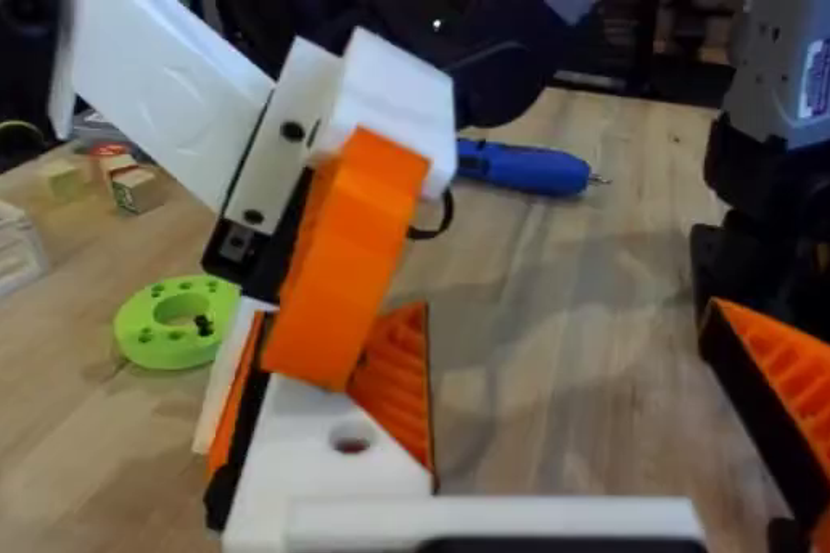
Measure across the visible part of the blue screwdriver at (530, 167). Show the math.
Physical span ≈ 4.3 cm
Endpoints: (527, 192), (534, 149)
Apparent span = √((534 - 527)² + (192 - 149)²) = 44 px
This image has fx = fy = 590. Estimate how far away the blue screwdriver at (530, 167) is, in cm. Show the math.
Distance = focal length × physical span / apparent span = 590 × 4.3 / 44 = 57.7 cm
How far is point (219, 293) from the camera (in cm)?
43.2
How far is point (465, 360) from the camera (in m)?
0.414
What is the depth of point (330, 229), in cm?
11.7
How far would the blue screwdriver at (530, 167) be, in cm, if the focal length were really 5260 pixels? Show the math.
Distance = focal length × physical span / apparent span = 5260 × 4.3 / 44 = 514.0 cm
